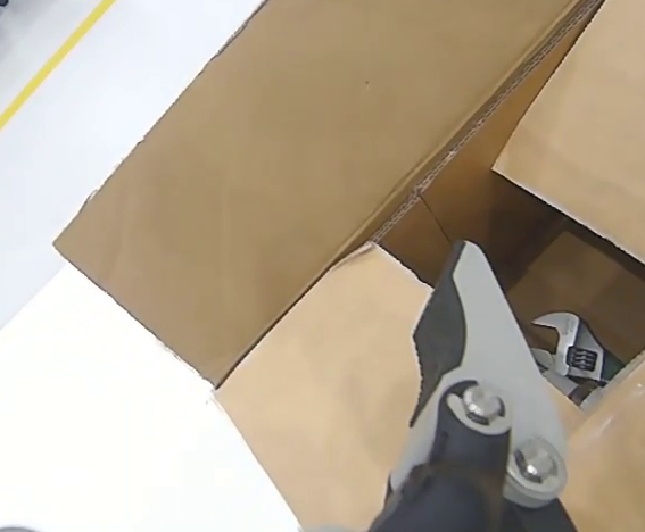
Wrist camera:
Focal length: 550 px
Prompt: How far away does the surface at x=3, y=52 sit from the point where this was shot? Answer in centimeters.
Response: 225.4

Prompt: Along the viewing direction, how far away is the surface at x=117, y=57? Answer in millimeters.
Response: 1818

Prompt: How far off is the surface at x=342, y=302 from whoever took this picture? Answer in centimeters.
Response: 29.1

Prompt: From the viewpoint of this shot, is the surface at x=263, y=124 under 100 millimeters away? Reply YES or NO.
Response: NO

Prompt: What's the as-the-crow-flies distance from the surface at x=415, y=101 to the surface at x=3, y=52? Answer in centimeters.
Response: 265.5

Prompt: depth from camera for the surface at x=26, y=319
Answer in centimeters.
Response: 62.4

